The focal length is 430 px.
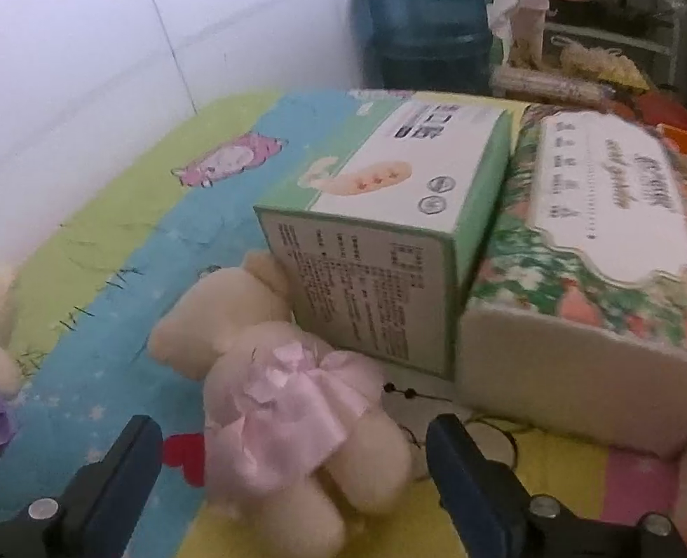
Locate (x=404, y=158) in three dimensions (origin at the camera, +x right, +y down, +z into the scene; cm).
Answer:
(2.0, -3.8, 13.2)

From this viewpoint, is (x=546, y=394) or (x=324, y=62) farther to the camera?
(x=324, y=62)

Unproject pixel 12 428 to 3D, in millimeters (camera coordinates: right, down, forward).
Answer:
(-117, 53, 113)

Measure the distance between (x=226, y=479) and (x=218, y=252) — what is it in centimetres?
14.4

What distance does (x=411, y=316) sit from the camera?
13.1 cm

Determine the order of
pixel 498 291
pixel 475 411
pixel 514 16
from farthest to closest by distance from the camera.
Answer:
pixel 514 16
pixel 475 411
pixel 498 291

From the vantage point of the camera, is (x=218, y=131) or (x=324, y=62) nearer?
(x=218, y=131)

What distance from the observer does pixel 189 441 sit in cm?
14.7

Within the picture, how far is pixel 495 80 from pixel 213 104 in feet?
2.194

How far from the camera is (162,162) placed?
341mm

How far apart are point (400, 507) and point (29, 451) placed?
0.167 metres

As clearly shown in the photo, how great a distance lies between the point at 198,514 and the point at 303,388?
6.3cm

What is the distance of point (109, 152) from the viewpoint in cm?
35.5

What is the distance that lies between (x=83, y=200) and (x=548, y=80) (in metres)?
0.880

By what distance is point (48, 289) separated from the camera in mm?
238

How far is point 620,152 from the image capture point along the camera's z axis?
135 mm

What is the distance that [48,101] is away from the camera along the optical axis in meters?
0.282

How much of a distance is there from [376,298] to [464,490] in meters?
0.066

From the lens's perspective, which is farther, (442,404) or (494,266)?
(442,404)

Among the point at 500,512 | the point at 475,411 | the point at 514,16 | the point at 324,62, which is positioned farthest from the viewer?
the point at 514,16

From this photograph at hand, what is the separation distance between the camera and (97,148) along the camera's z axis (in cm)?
34.1

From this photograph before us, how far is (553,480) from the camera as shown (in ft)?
0.379

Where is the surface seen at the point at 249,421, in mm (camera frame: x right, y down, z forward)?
(-26, 40, 113)
